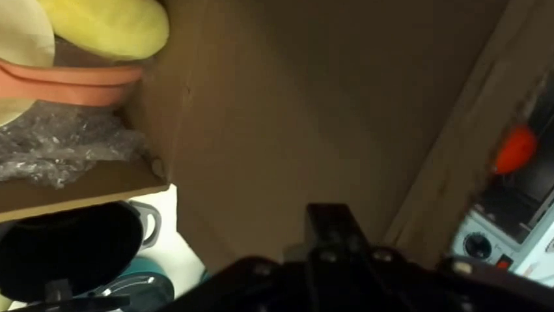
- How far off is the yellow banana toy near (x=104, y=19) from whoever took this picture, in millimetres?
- 271 mm
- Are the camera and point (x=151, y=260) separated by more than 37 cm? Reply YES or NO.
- YES
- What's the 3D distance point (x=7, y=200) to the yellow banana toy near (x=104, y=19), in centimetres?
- 12.2 cm
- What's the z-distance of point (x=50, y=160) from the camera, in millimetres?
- 278 mm
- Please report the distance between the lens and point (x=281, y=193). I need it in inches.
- 9.7 in
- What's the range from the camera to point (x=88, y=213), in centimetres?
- 40.9 cm
